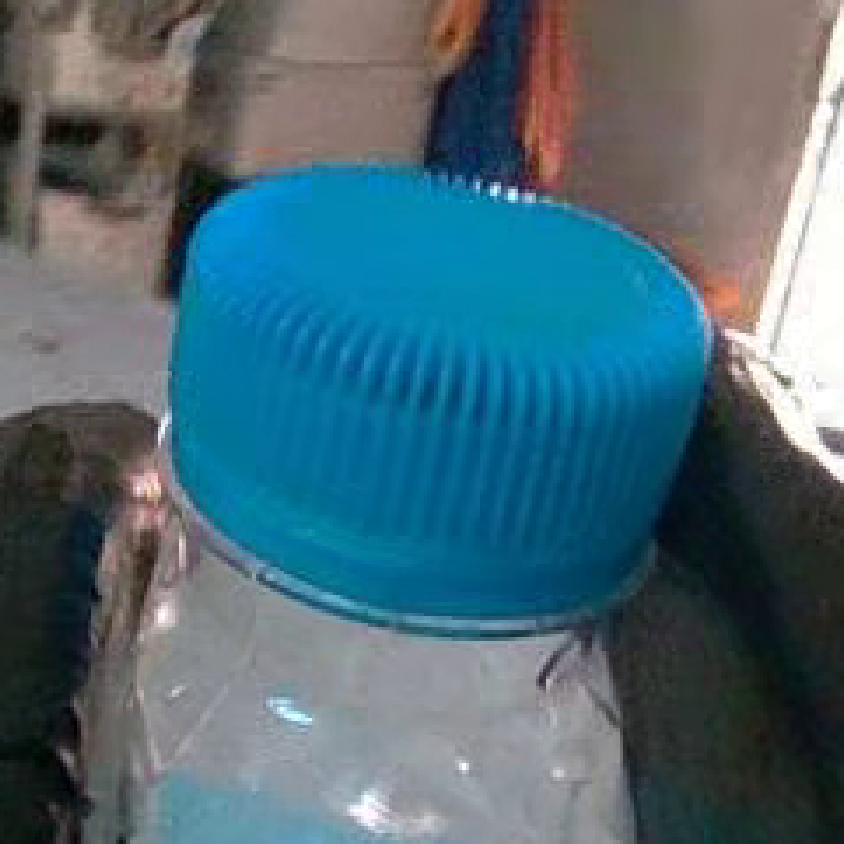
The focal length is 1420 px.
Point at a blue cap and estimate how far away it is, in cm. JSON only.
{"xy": [439, 379], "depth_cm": 6.9}
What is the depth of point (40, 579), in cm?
6.7
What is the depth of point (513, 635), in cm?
7.5
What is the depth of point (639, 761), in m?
0.08
